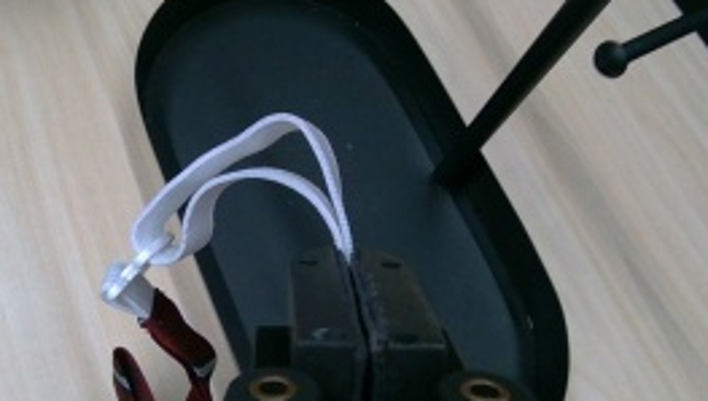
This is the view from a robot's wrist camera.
1. Please tell me the depth of the black oval metal tray at x=179, y=30 as seen from the camera. Answer in cm. Tell me briefly.
Roughly 33.8 centimeters from the viewpoint.
2. Where along the depth axis is pixel x=289, y=160, counting from the camera in cm? Tell me briefly.
32.2 centimeters, roughly.
3. For this image, determine the depth of pixel x=14, y=203. Answer in cm. Tell me briefly.
Its depth is about 27.8 centimeters.
4. So how far is pixel x=289, y=160 from the black oval metal tray at x=179, y=30 in cm? Tell me briefly.
10.2 centimeters or so.
5. Out of pixel x=6, y=281 and pixel x=671, y=337, which is closer in? Tell me briefly.
Going with pixel x=6, y=281.
6. Now determine: pixel x=633, y=17 or pixel x=555, y=240, which is farther from the camera? Tell me briefly.
Farther: pixel x=633, y=17
